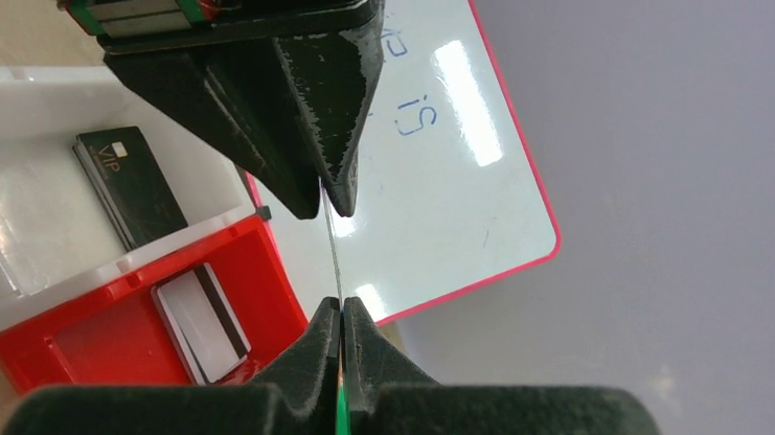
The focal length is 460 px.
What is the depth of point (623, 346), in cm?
53.7
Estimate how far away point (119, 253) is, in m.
0.335
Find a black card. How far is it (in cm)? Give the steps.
Location: (130, 183)
Edge pixels: (100, 197), (159, 167)
Size in pixels = √((159 - 100)² + (197 - 167)²) = 66 px
Physical size ≈ 5.3 cm
Distance = focal length × physical size / size in pixels = 460 × 5.3 / 66 = 36.9 cm
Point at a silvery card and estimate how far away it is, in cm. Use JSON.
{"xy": [200, 335], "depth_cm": 35.7}
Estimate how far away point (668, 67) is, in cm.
48.5
